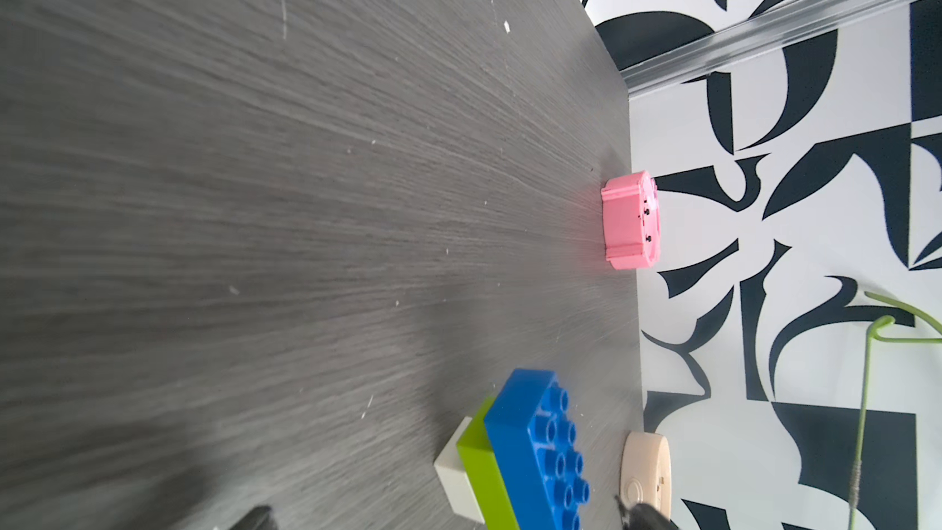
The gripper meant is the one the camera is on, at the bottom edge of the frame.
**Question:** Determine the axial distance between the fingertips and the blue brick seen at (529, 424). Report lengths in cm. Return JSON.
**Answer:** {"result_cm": 4.1}

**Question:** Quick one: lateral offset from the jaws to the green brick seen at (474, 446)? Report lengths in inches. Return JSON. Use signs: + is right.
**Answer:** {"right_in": 0.5}

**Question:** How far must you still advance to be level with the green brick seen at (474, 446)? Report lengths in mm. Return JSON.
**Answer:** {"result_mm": 52}

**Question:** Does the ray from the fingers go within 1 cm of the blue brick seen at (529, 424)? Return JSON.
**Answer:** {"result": false}

